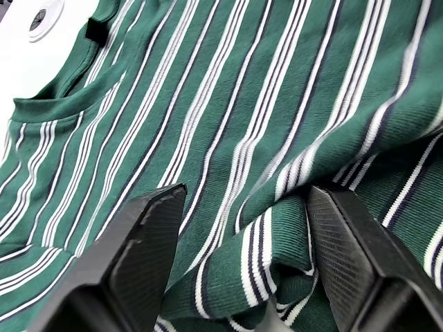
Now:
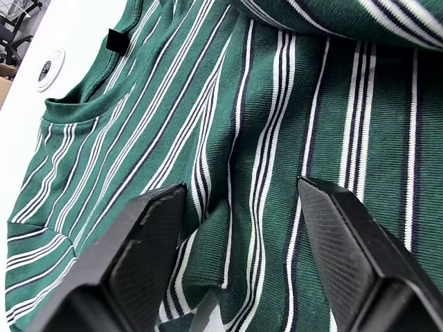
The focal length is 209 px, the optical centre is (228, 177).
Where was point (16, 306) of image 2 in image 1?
out of view
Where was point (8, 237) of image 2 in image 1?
out of view
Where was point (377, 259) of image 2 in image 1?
on the gripper
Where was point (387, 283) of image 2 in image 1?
on the gripper
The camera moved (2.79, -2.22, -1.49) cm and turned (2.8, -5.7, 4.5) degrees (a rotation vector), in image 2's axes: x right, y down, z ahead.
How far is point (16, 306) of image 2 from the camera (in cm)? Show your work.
In image 1: out of view, so can't triangulate
Estimated depth ≈ 14.6 cm
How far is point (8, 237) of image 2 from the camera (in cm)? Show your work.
In image 1: out of view, so can't triangulate
Estimated depth ≈ 18.9 cm
